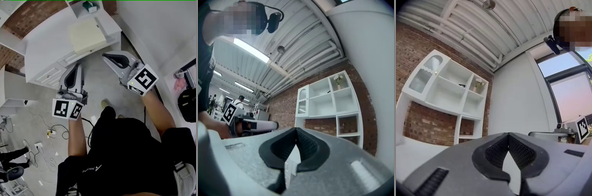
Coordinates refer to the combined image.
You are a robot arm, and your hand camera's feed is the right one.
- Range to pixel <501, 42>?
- Approximately 130 centimeters
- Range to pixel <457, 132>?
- Approximately 66 centimeters
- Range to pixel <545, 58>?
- Approximately 105 centimeters
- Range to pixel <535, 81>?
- Approximately 79 centimeters
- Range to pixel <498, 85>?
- Approximately 147 centimeters
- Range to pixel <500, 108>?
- Approximately 114 centimeters
